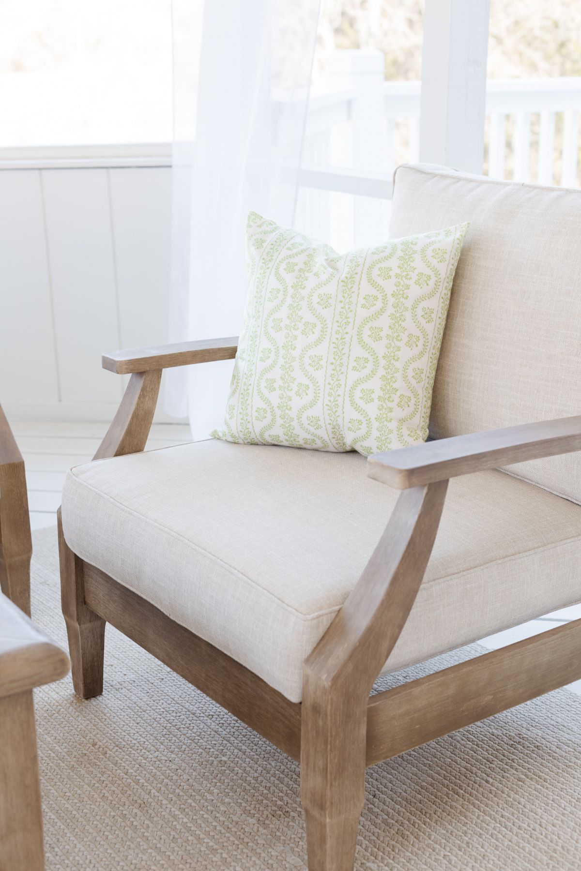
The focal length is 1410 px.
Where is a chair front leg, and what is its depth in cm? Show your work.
Pixel: (80, 623)
Opposite edges: (59, 509), (92, 697)
Span in the image = √((92 - 59)² + (697 - 509)²) = 191 px
Real span ≈ 38.3 cm
Distance = focal length · real span / span in the image = 1410 · 38.3 / 191 = 282.7 cm
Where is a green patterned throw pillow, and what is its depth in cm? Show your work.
Pixel: (339, 340)
Opposite edges: (250, 443), (461, 224)
Span in the image = √((461 - 250)² + (443 - 224)²) = 304 px
Real span ≈ 58.2 cm
Distance = focal length · real span / span in the image = 1410 · 58.2 / 304 = 269.9 cm
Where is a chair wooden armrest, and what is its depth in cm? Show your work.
Pixel: (149, 387)
Opposite edges: (93, 458), (233, 336)
Span in the image = √((233 - 93)² + (458 - 336)²) = 186 px
Real span ≈ 37.2 cm
Distance = focal length · real span / span in the image = 1410 · 37.2 / 186 = 282.0 cm
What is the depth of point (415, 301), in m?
2.67
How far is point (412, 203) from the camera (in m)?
2.86
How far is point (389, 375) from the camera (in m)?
2.67
